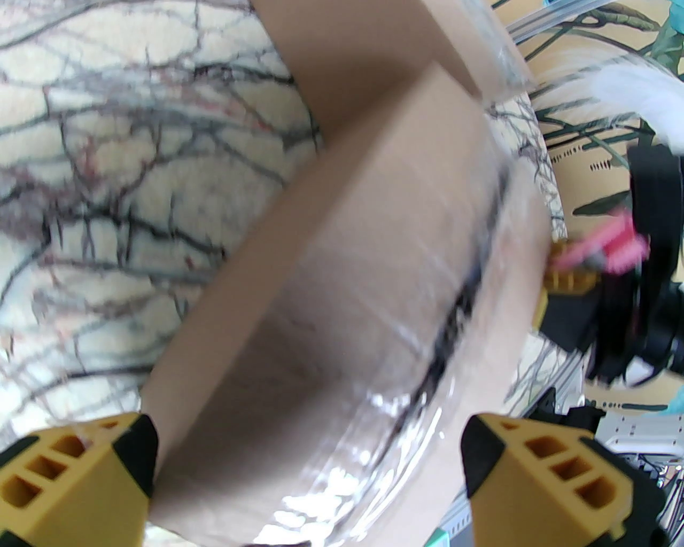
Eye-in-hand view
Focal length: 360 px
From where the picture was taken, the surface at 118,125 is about 23.0 centimeters away.
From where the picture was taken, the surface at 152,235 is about 23.9 centimeters away.
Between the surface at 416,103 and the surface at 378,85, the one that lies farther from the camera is the surface at 378,85.
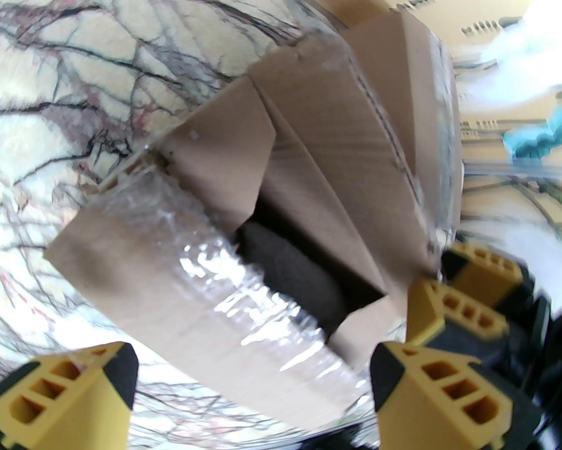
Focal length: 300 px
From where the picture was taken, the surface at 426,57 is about 22.5 centimeters away.
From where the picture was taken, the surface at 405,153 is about 23.0 centimeters away.
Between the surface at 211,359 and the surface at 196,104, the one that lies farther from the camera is the surface at 196,104.
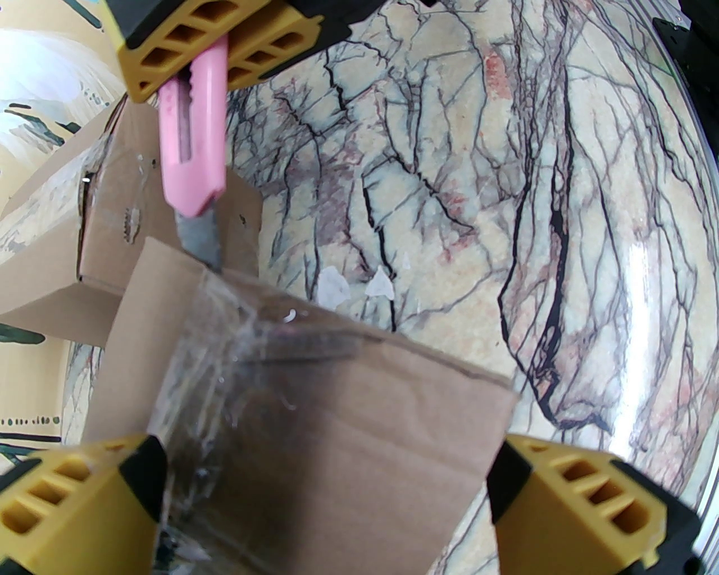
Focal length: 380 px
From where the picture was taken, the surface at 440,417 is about 7.1 centimeters away.
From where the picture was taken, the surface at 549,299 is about 21.1 centimeters away.
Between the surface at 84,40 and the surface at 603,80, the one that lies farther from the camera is the surface at 84,40.
